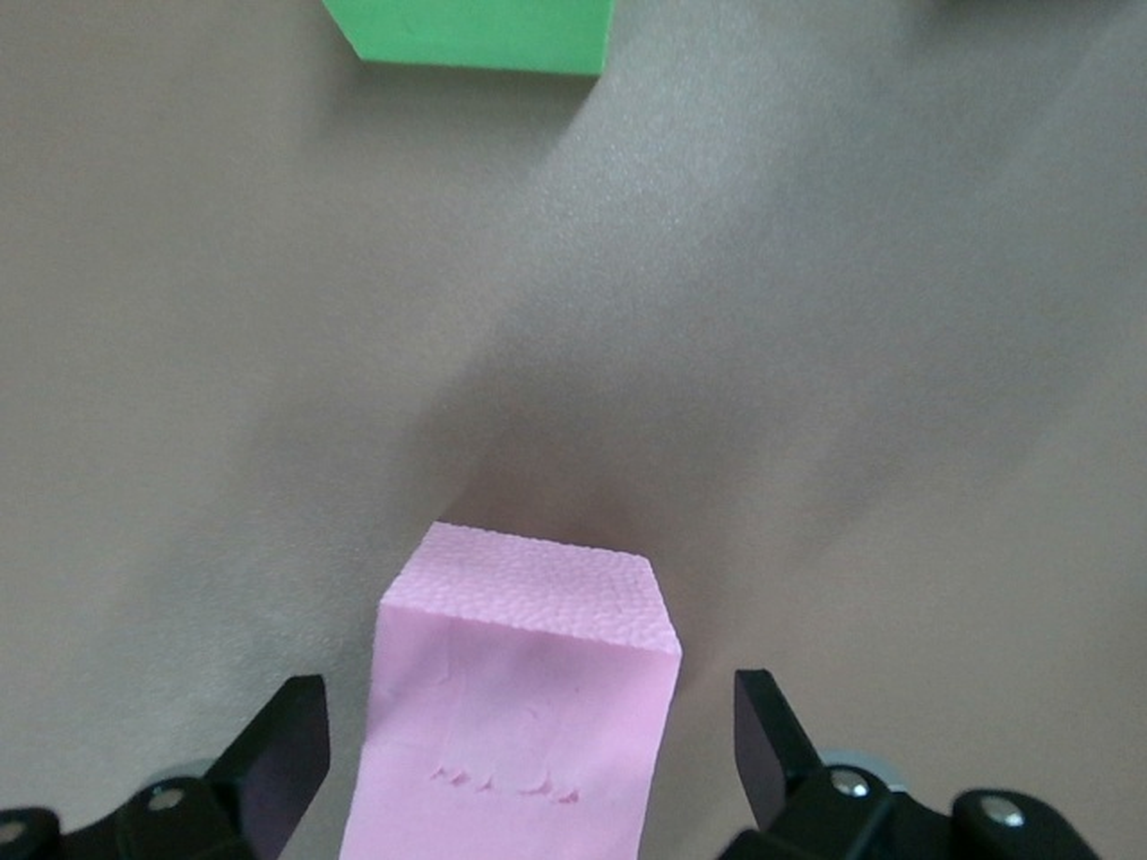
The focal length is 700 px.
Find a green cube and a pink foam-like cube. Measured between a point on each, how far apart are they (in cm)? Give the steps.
Green cube: pixel (560, 36), depth: about 15.4 cm
Pink foam-like cube: pixel (527, 654), depth: about 13.5 cm
Offset in the image plane: about 13.2 cm
Depth offset = 15.4 - 13.5 = 1.9 cm
Total distance = sqrt(offset in the image plane^2 + depth offset^2) = sqrt(13.2^2 + 1.9^2) = 13.3 cm
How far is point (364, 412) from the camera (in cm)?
18.6
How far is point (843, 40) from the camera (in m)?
0.18
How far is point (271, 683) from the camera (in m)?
0.20
